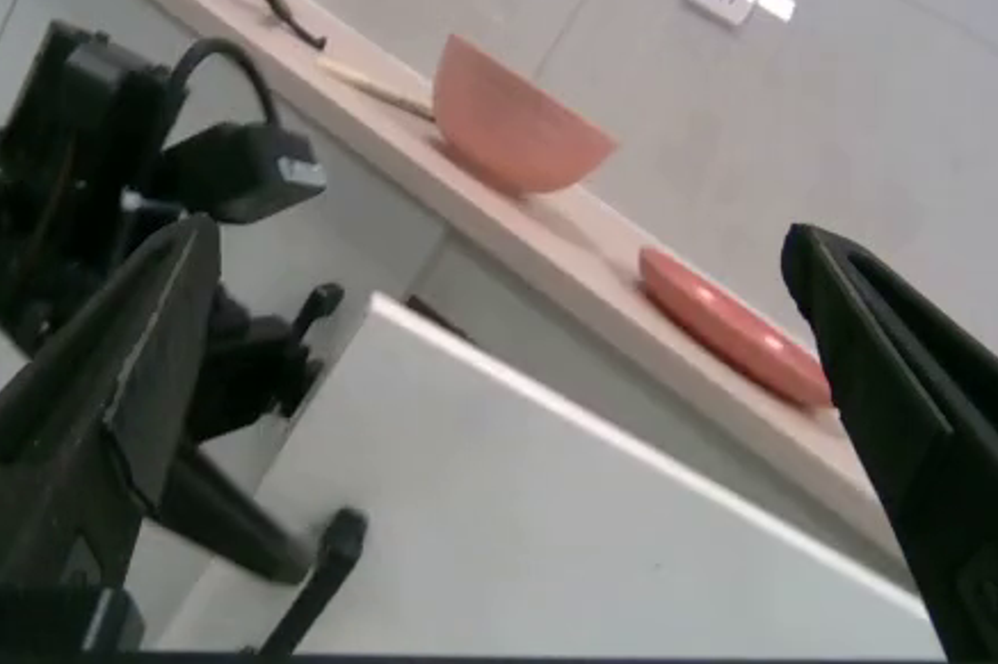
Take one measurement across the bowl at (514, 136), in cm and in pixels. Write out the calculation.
Physical size ≈ 12.4 cm
Edge pixels: (435, 84), (579, 180)
Size in pixels = √((579 − 435)² + (180 − 84)²) = 173 px
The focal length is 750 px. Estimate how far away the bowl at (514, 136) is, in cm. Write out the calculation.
Distance = focal length × physical size ÷ size in pixels = 750 × 12.4 ÷ 173 = 53.8 cm
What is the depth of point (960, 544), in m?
0.08
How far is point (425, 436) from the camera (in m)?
0.29
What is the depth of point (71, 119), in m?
0.27
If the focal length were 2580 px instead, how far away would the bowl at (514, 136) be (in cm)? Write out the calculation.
Distance = focal length × physical size ÷ size in pixels = 2580 × 12.4 ÷ 173 = 184.9 cm
